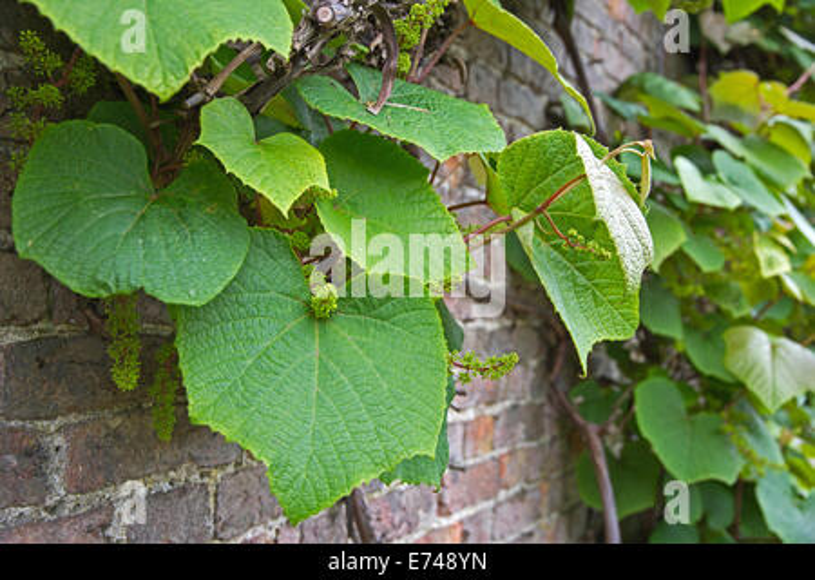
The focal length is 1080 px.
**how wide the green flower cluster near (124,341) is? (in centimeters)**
It's about 2.9 centimetres across.

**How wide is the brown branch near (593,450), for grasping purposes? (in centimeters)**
Close to 2.4 centimetres.

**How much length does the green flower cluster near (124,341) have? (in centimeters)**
About 9.4 centimetres, I think.

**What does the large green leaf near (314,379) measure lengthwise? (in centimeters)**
About 27.2 centimetres, I think.

